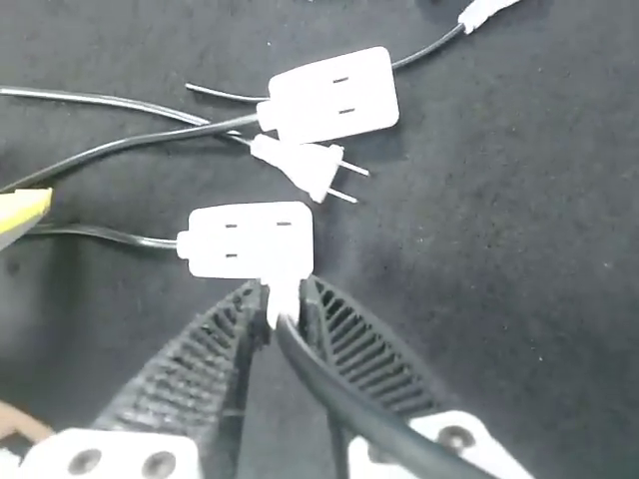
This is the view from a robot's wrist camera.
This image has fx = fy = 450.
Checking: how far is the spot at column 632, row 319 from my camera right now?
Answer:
17.2 cm
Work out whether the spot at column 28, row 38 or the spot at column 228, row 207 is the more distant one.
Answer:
The spot at column 28, row 38
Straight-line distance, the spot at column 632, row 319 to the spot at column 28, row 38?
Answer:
30.2 cm
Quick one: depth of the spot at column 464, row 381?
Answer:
17.7 cm
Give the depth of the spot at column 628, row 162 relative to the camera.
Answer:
18.0 cm
